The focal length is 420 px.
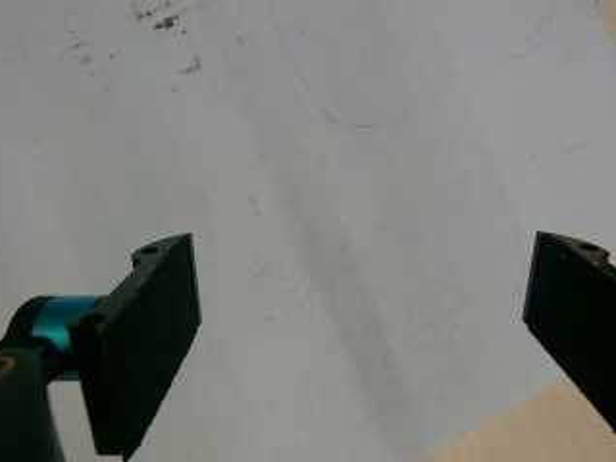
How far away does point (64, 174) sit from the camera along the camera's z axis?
25.4cm

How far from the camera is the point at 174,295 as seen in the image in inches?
3.52

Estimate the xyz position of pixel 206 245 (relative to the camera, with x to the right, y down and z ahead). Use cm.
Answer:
(-6.1, 0.9, 25.4)

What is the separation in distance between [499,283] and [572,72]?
0.15 meters

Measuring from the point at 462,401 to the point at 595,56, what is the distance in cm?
24.4

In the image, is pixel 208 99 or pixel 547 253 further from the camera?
pixel 208 99

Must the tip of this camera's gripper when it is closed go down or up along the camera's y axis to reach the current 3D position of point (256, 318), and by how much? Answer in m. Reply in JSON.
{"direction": "down", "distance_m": 0.046}

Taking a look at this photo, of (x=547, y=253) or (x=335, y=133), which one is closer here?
(x=547, y=253)

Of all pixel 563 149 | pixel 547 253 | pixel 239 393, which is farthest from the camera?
pixel 563 149

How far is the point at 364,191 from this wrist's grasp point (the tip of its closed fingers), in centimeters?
15.4

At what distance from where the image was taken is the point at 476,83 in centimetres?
27.0

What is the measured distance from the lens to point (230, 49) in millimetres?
264

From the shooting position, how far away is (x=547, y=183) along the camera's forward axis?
0.27 metres

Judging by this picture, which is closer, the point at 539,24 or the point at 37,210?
the point at 37,210

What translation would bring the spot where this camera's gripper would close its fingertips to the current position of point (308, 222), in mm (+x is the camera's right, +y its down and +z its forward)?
(-11, -12, 146)

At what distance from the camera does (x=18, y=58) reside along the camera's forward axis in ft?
0.85

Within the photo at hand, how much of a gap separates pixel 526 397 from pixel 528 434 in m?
0.02

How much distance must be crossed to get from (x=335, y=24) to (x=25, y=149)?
0.678 ft

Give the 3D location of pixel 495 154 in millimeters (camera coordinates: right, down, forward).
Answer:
(121, -49, 267)

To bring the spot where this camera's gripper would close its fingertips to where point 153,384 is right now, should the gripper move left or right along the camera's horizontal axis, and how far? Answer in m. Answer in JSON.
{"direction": "left", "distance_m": 0.040}

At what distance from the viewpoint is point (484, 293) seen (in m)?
0.26

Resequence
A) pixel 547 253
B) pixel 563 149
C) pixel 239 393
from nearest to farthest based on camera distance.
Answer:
1. pixel 547 253
2. pixel 239 393
3. pixel 563 149

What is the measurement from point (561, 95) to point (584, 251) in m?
0.24

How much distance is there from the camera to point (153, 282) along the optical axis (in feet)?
0.26

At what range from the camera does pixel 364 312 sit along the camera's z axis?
0.26 m

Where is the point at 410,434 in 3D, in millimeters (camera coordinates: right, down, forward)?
(62, 123, 251)

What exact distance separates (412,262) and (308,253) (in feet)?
0.21
